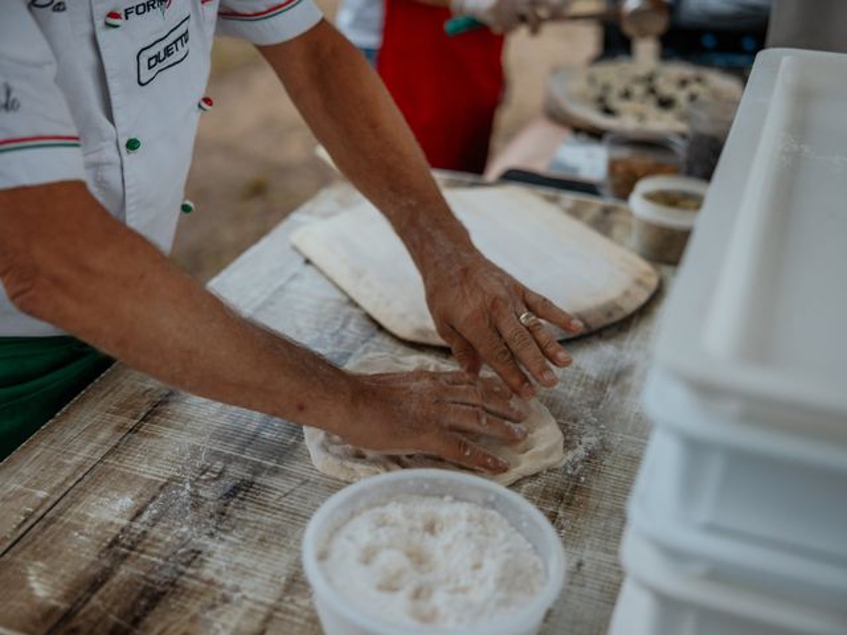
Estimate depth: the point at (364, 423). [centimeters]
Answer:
In this image, the depth of the point at (364, 423) is roughly 123.2 centimeters.
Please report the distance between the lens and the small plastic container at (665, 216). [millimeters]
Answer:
From the viewpoint of this photo, the small plastic container at (665, 216) is 1627 millimeters away.
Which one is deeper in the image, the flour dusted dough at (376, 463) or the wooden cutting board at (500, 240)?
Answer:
Seen from the camera, of the wooden cutting board at (500, 240) and the flour dusted dough at (376, 463) the further one is the wooden cutting board.
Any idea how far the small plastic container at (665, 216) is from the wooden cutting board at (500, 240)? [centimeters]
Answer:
The small plastic container at (665, 216) and the wooden cutting board at (500, 240) sit about 19.4 centimeters from each other.
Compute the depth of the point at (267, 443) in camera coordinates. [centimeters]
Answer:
The distance between the lens and the point at (267, 443) is 130.9 centimeters.
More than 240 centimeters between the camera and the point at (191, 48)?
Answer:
no
